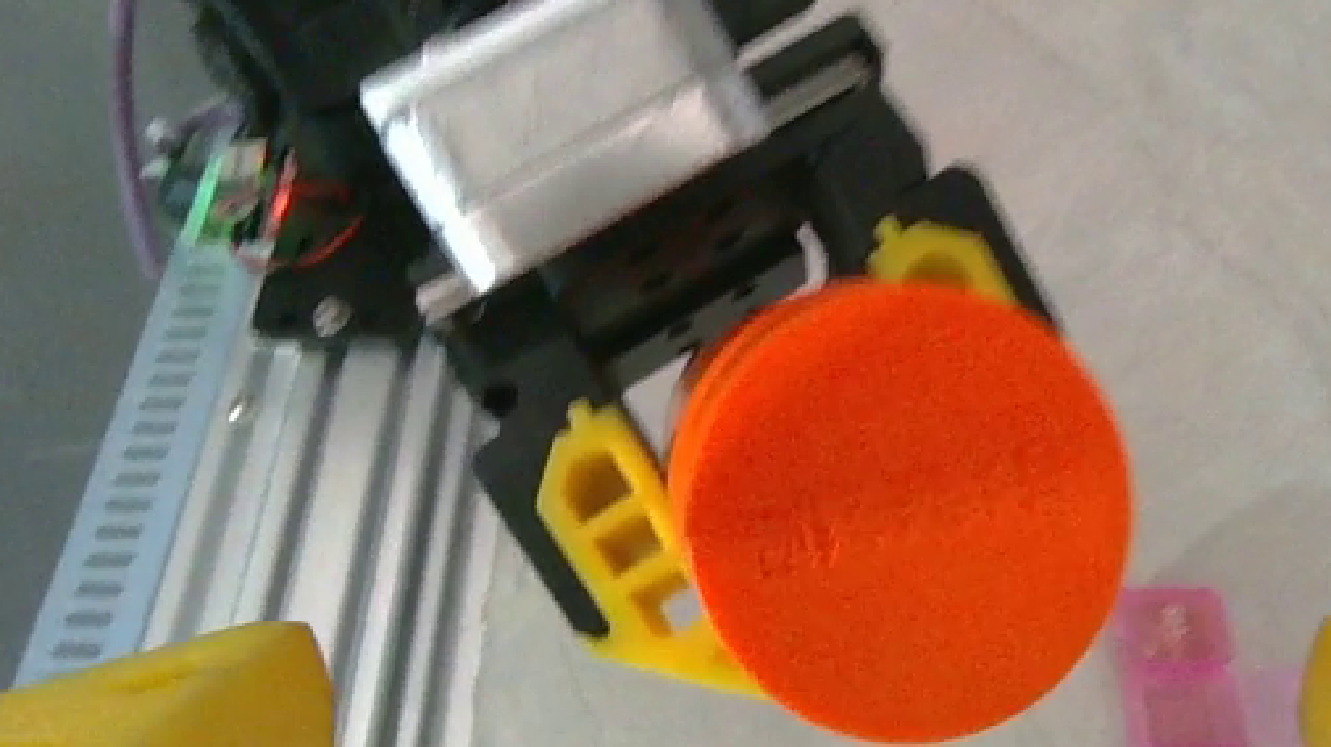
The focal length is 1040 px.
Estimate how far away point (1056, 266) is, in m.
0.475
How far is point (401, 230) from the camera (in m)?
0.459
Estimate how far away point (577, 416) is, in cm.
17.2
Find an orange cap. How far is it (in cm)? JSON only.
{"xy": [898, 474], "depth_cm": 10.9}
